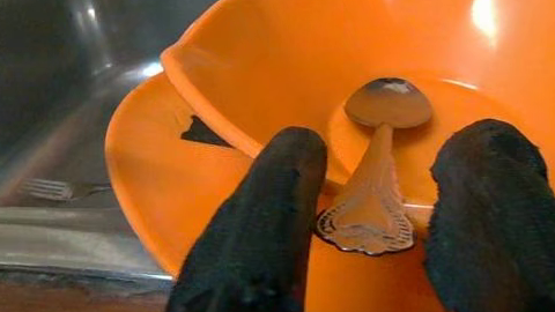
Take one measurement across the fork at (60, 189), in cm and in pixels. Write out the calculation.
Actual size: about 7.0 cm
Edges: (19, 187), (96, 192)
Apparent size = sqrt((96 - 19)^2 + (192 - 187)^2) = 77 px
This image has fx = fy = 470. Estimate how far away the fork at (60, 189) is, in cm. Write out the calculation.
Distance = focal length * actual size / apparent size = 470 * 7.0 / 77 = 42.7 cm
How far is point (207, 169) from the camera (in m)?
0.185
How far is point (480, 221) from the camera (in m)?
0.075
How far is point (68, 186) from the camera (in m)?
0.426
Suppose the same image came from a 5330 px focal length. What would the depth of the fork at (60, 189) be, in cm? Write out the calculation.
Distance = focal length * actual size / apparent size = 5330 * 7.0 / 77 = 484.5 cm
